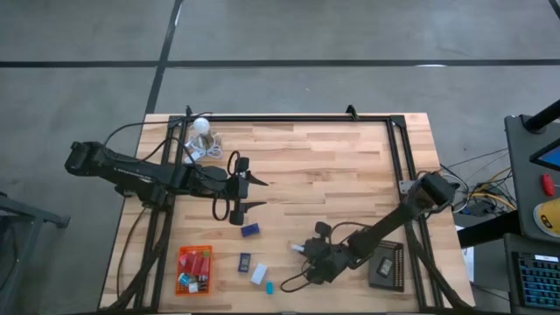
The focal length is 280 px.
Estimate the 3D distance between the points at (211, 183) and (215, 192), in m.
0.088
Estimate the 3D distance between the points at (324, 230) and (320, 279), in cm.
14.7
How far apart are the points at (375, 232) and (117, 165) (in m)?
0.667
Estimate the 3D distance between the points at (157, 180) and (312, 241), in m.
0.467
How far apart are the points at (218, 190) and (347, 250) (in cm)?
39.3
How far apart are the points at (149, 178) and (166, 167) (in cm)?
5.3
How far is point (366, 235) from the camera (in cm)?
74.4
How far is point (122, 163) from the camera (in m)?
0.675
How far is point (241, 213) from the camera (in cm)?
74.9
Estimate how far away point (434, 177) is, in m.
0.664
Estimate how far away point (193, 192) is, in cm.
72.5
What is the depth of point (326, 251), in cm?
84.1
